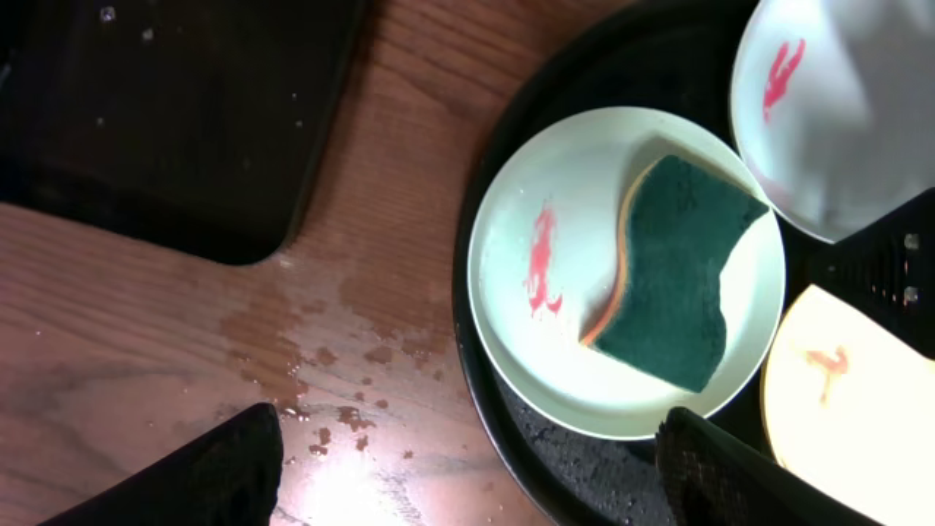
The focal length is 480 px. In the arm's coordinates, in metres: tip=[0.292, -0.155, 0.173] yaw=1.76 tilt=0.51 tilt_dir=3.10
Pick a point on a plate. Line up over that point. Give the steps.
Plate: pixel (544, 235)
Spot straight below the gripper: (428, 332)
Offset right in the image ~ 0.065 m
Offset up in the image ~ 0.057 m
Image right, in the arm's axes = (cos(yaw), sin(yaw)) = (cos(1.76), sin(1.76)) = (-0.188, 0.982)
Image up, in the arm's axes = (-sin(yaw), cos(yaw)) = (-0.982, -0.188)
Move = offset right * image right + offset up * image up = 0.065 * (-0.188, 0.982) + 0.057 * (-0.982, -0.188) = (-0.068, 0.053) m
New position = tip + move = (0.292, -0.155) + (-0.068, 0.053) = (0.224, -0.102) m
Distance to move = sqrt((-0.068)**2 + 0.053**2) = 0.086 m
Lined up before moving (within 0.02 m)? 0.086 >= 0.02, so no
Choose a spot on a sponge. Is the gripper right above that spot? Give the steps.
Sponge: pixel (690, 214)
Spot straight below the gripper: (428, 332)
Offset right in the image ~ 0.136 m
Offset up in the image ~ 0.069 m
Image right, in the arm's axes = (cos(yaw), sin(yaw)) = (cos(1.76), sin(1.76)) = (-0.188, 0.982)
Image up, in the arm's axes = (-sin(yaw), cos(yaw)) = (-0.982, -0.188)
Move = offset right * image right + offset up * image up = 0.136 * (-0.188, 0.982) + 0.069 * (-0.982, -0.188) = (-0.093, 0.121) m
New position = tip + move = (0.292, -0.155) + (-0.093, 0.121) = (0.199, -0.034) m
Distance to move = sqrt((-0.093)**2 + 0.121**2) = 0.153 m
Lined up (within 0.02 m)? 0.153 >= 0.02, so no
